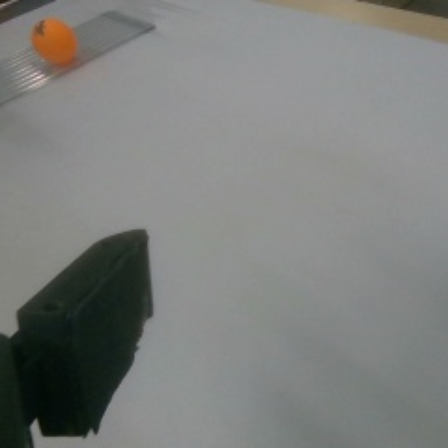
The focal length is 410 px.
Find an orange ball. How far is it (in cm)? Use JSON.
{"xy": [53, 40], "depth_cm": 38.5}
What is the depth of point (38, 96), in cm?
37.7
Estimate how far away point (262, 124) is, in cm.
31.5
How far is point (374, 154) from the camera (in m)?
0.280
